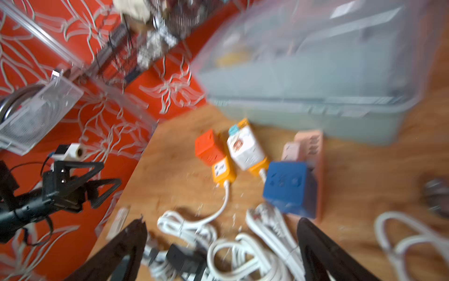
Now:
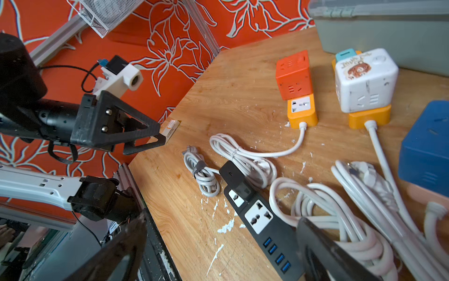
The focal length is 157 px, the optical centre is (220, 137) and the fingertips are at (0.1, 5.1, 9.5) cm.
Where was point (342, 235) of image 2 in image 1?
[261, 272]
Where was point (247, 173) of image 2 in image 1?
[194, 244]
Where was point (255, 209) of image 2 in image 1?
[204, 279]
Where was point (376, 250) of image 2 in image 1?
[278, 274]
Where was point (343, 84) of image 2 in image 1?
[233, 155]
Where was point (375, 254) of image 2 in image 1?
[278, 277]
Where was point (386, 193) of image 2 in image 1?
[276, 225]
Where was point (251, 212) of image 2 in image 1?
out of view
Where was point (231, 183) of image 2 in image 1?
[177, 265]
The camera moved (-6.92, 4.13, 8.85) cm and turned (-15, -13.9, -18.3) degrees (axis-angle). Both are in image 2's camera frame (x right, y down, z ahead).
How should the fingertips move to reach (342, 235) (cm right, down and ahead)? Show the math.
In image 1: (261, 272)
Lens distortion: small
With the camera's turn undone = (261, 272) rotated by (15, 13.9, 18.3) degrees = (258, 229)
Disparity in x = 258 - 342 = -84 px
Pixels from centre = 258 - 220 = 38 px
Depth = (focal length × move right - pixels from centre × move ahead) / disparity = (157 × (-6.92) - 38 × 8.85) / (-84) = (-1086.44 - 336.3) / (-84) = -1422.74 / (-84) = 16.9 cm
Right of the camera ≈ 13.2 cm
Down from the camera ≈ 9.8 cm
From the fingertips = (right, down, depth) - fingertips = (13.2, 9.8, 16.9) - (0.1, 5.1, 9.5) = (13.1, 4.7, 7.4) cm
Between the fingers? no
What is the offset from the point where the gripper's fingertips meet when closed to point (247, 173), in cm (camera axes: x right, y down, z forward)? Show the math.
In image 1: (194, 244)
Lens distortion: small
With the camera's turn undone = (194, 244) rotated by (15, 13.9, 18.3) degrees = (211, 185)
Disparity in x = 211 - 247 = -36 px
Pixels from centre = 211 - 220 = -9 px
Depth = (focal length × move right - pixels from centre × move ahead) / disparity = (157 × (-6.92) - (-9) × 8.85) / (-36) = (-1086.44 - (-79.65)) / (-36) = -1006.79 / (-36) = 28.0 cm
Right of the camera ≈ 4.9 cm
Down from the camera ≈ 5.9 cm
From the fingertips = (right, down, depth) - fingertips = (4.9, 5.9, 28.0) - (0.1, 5.1, 9.5) = (4.8, 0.8, 18.5) cm
Between the fingers? no
